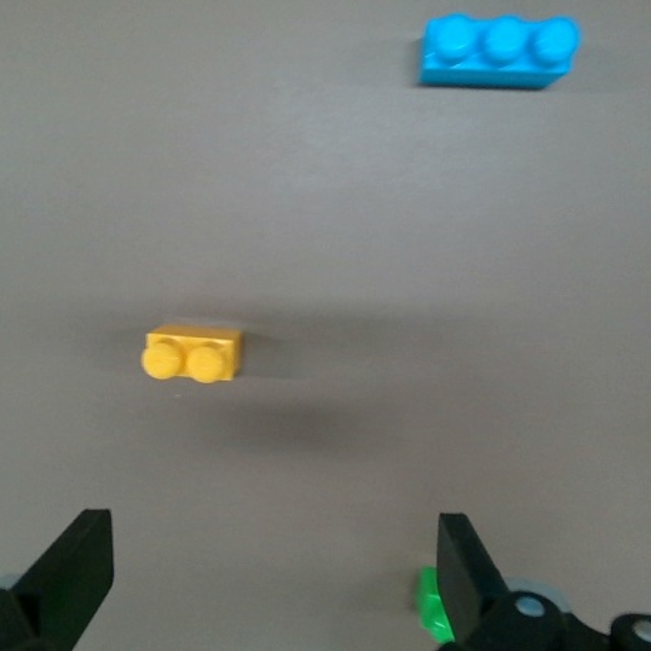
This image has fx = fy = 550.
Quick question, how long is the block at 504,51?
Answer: 9.5cm
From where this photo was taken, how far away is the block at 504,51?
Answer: 34.3cm
